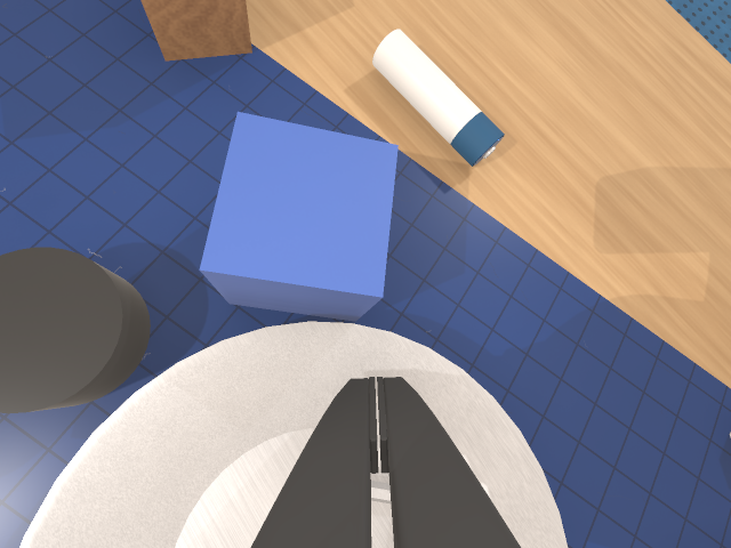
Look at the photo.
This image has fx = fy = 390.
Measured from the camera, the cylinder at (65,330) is 10.9 cm away.
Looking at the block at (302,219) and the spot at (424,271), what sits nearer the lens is the block at (302,219).
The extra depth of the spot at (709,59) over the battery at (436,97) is 6.2 cm.
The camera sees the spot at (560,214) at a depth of 17.8 cm.
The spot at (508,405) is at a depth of 15.0 cm.
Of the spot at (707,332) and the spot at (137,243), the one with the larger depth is the spot at (707,332).
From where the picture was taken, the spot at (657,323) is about 17.2 cm away.
